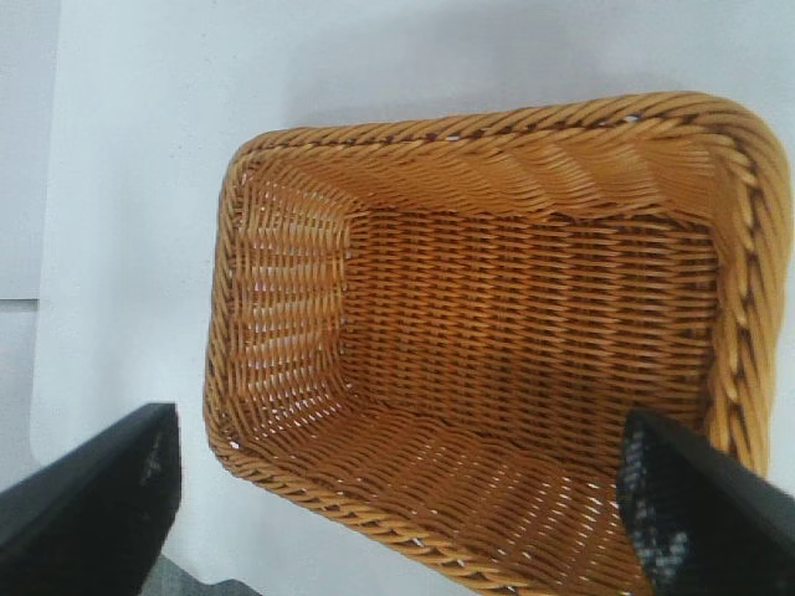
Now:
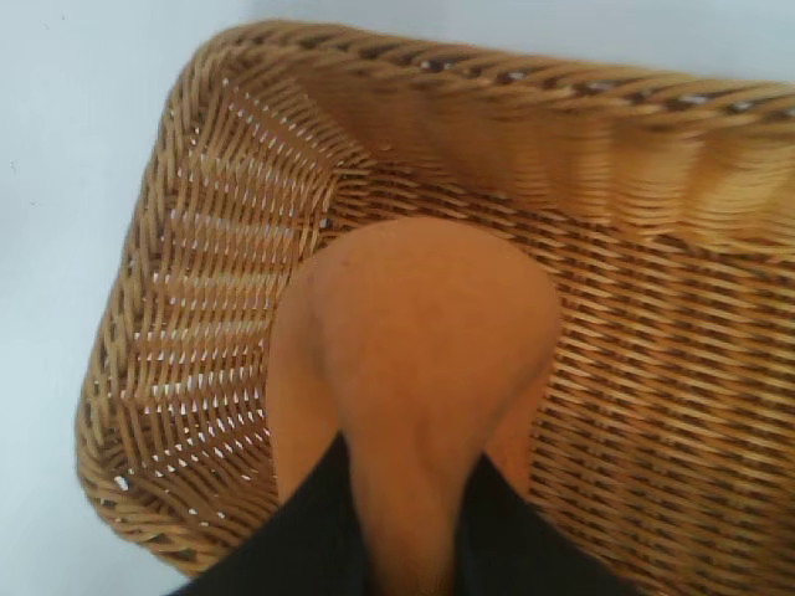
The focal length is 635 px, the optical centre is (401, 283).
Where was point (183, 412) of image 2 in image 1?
[271, 400]
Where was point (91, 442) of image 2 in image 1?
[212, 422]
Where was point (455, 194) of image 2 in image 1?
[424, 215]
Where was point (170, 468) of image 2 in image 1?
[264, 434]
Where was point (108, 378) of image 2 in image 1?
[216, 381]
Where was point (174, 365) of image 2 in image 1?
[259, 369]
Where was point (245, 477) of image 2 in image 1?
[313, 436]
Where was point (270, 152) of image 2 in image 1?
[294, 215]
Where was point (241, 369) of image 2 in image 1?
[309, 367]
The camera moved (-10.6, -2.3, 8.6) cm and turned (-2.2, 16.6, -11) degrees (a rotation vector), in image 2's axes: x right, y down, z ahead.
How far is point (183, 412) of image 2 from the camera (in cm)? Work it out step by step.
In image 1: (271, 400)
Lens distortion: small
Without the rotation = (271, 400) rotated by (2.2, -16.6, 11) degrees = (43, 338)
Disparity in x = 43 - 183 = -140 px
Pixels from centre = 43 - 401 = -358 px
Depth = (focal length * move right - pixels from centre * move ahead) / disparity = (635 * (-10.6) - (-358) * 8.6) / (-140) = (-6731 - (-3078.8)) / (-140) = -3652.2 / (-140) = 26.1 cm
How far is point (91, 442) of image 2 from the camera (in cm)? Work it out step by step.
In image 1: (212, 422)
Lens distortion: small
Without the rotation = (212, 422) rotated by (2.2, -16.6, 11) degrees = (-37, 352)
Disparity in x = -37 - 91 = -128 px
Pixels from centre = -37 - 401 = -438 px
Depth = (focal length * move right - pixels from centre * move ahead) / disparity = (635 * (-10.6) - (-438) * 8.6) / (-128) = (-6731 - (-3766.8)) / (-128) = -2964.2 / (-128) = 23.2 cm
